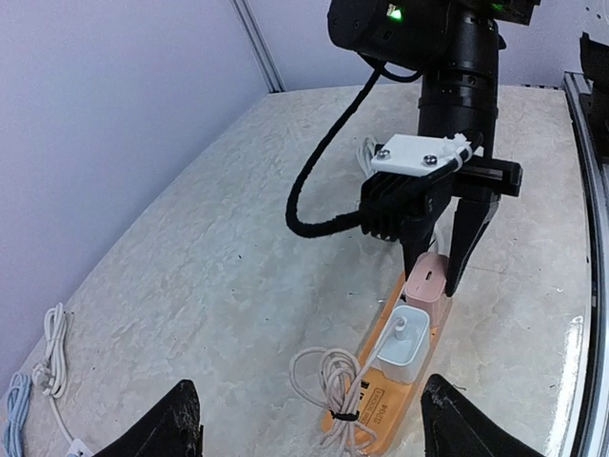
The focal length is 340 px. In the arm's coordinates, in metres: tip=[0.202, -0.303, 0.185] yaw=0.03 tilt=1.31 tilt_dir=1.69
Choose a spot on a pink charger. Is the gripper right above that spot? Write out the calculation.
Pink charger: pixel (423, 289)
Going straight down, the gripper lands: below the image
Offset right in the image ≈ 0.052 m
Offset up in the image ≈ 0.100 m
Image right, in the arm's axes = (cos(yaw), sin(yaw)) = (cos(0.03), sin(0.03)) = (1.000, 0.030)
Image up, in the arm's axes = (-sin(yaw), cos(yaw)) = (-0.030, 1.000)
Move = offset right · image right + offset up · image up = 0.052 · (1.000, 0.030) + 0.100 · (-0.030, 1.000) = (0.049, 0.102) m
Target = tip + move = (0.202, -0.303) + (0.049, 0.102) = (0.251, -0.201) m
Distance to move = √(0.049² + 0.102²) = 0.113 m
Lined up (within 0.02 m)? 0.113 ≥ 0.02, so no
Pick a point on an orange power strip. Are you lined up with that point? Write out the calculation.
Orange power strip: pixel (385, 399)
Going straight down, the gripper lands: below the image
Offset right in the image ≈ 0.010 m
Offset up in the image ≈ 0.043 m
Image right, in the arm's axes = (cos(yaw), sin(yaw)) = (cos(0.03), sin(0.03)) = (1.000, 0.030)
Image up, in the arm's axes = (-sin(yaw), cos(yaw)) = (-0.030, 1.000)
Move = offset right · image right + offset up · image up = 0.010 · (1.000, 0.030) + 0.043 · (-0.030, 1.000) = (0.009, 0.043) m
Target = tip + move = (0.202, -0.303) + (0.009, 0.043) = (0.211, -0.260) m
Distance to move = √(0.009² + 0.043²) = 0.044 m
Lined up (within 0.02 m)? 0.044 ≥ 0.02, so no
